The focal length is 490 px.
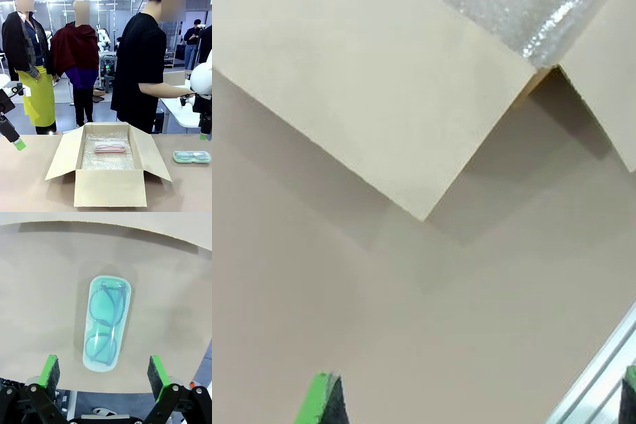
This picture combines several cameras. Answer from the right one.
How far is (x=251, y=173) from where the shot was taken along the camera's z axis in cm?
39.2

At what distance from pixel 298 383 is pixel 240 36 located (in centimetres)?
27.7

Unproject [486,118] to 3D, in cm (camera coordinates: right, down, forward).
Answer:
(3.9, -6.0, 30.9)

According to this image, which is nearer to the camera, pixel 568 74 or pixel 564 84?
pixel 568 74

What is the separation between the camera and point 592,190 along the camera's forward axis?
393mm

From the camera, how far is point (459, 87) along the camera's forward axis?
0.31 meters

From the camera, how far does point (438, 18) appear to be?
11.70 inches

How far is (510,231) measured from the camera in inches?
15.44

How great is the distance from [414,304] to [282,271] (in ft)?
0.36

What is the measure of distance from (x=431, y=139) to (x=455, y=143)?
0.02 m

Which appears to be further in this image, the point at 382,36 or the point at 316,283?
the point at 316,283

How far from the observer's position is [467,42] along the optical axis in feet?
0.98

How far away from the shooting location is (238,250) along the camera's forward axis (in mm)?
390

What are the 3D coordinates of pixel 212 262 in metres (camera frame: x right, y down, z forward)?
(-0.178, 0.040, 0.390)

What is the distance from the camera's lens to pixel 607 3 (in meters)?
0.29

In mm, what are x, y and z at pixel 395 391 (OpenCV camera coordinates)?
(-25, 147, 388)

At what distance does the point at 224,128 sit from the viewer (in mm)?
393

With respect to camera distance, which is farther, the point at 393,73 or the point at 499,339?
the point at 499,339

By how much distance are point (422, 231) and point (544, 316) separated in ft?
0.40

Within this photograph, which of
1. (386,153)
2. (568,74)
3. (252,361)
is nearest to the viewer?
(568,74)

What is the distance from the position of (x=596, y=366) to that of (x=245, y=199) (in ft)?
1.38

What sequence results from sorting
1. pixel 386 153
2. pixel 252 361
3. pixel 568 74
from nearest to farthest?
1. pixel 568 74
2. pixel 386 153
3. pixel 252 361

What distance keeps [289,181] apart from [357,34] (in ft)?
0.45
